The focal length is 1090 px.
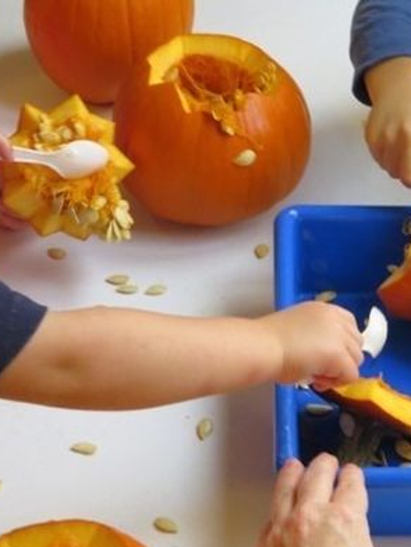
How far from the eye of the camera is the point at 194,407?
786 mm

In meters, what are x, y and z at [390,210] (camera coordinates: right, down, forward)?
(0.15, -0.05, 0.90)

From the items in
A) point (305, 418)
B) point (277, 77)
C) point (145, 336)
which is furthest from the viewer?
point (277, 77)

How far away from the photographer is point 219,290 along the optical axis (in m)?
0.88

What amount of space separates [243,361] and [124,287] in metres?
0.24

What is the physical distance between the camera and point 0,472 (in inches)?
29.2

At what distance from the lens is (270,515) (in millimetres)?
681

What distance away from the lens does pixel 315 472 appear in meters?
0.67

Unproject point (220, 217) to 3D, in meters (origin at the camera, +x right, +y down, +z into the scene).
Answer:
(0.01, -0.05, 0.92)

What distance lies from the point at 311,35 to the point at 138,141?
31 cm

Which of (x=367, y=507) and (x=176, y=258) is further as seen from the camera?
(x=176, y=258)

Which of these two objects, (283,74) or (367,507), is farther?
(283,74)

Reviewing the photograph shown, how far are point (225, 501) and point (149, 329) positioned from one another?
0.16 meters

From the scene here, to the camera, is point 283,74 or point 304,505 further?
point 283,74

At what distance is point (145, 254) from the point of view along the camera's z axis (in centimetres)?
91

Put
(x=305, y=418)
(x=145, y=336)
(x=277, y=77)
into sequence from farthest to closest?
(x=277, y=77)
(x=305, y=418)
(x=145, y=336)

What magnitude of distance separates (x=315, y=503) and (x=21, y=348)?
203 millimetres

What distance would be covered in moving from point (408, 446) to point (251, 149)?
282mm

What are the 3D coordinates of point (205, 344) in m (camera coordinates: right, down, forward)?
(0.00, 0.04, 0.64)

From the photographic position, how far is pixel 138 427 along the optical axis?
2.52 feet

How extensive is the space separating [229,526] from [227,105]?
362mm

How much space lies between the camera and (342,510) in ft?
2.12

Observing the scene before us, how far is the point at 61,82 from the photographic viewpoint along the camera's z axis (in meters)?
1.04
